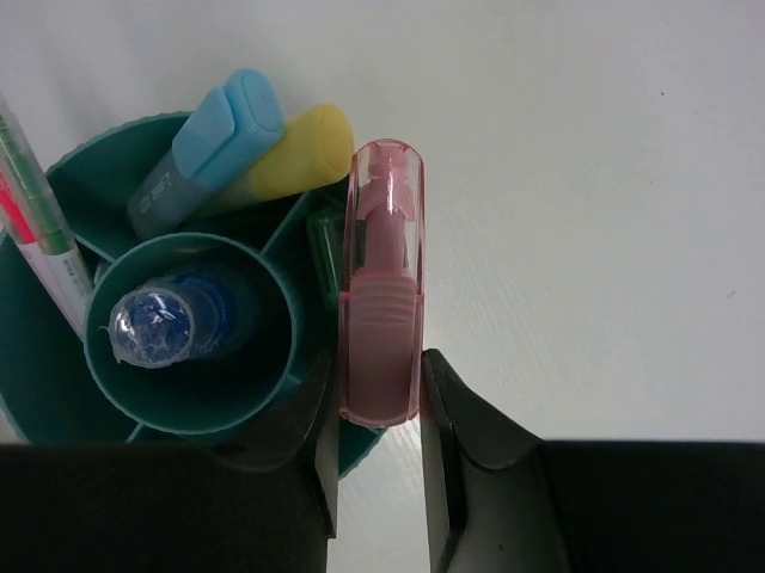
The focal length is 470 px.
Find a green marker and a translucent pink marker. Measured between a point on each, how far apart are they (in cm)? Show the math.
Green marker: at (32, 193), depth ≈ 13.9 cm
Translucent pink marker: at (384, 289), depth ≈ 13.2 cm
Offset across the image ≈ 10.9 cm
Depth offset = 13.9 − 13.2 = 0.7 cm
Total distance = √(offset across the image² + depth offset²) = √(10.9² + 0.7²) = 10.9 cm
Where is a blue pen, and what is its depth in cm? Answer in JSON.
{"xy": [234, 125], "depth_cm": 13.4}
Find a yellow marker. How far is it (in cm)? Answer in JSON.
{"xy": [312, 155], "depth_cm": 13.7}
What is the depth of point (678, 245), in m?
0.287
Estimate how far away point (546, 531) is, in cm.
4.1
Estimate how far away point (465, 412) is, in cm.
9.2
